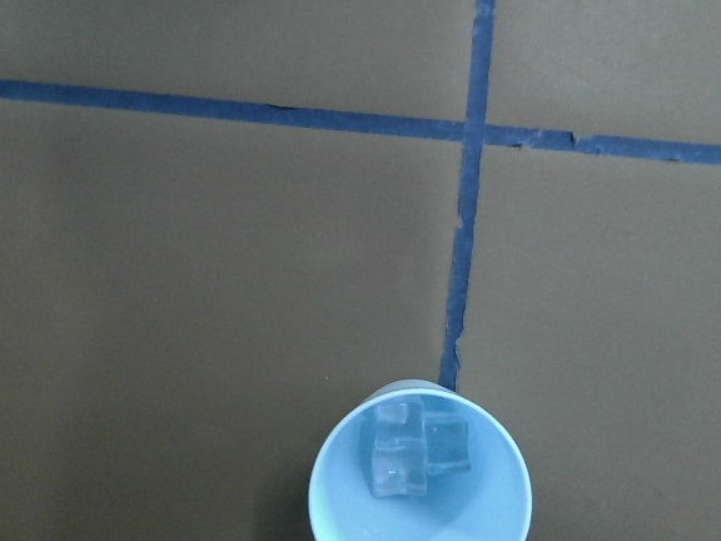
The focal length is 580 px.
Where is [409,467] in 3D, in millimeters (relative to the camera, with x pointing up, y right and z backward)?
(-93, 23, -272)

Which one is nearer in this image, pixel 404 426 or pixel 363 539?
pixel 363 539

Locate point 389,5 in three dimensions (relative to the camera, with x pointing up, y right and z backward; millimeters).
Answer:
(131, 15, -285)

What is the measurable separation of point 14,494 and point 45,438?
0.104 feet

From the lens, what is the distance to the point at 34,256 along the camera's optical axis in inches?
11.49

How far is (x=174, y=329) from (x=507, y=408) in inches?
6.59

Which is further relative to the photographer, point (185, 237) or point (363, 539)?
point (185, 237)

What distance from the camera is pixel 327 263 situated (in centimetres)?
28.5

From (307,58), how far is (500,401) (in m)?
0.193

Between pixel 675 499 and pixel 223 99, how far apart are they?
0.293 metres

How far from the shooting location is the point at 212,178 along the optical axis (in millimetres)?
288

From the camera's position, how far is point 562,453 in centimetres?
27.8

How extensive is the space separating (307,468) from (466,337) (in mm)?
100

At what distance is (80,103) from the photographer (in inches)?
11.49

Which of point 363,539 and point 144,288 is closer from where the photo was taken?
point 363,539

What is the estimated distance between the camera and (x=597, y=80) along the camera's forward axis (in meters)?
0.279

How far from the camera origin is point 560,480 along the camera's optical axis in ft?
0.910

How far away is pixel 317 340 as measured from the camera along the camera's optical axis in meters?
0.284

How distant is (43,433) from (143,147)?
0.151m

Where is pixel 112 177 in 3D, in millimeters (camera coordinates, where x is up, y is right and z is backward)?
(46, -124, -291)

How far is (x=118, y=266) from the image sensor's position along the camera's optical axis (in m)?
0.290
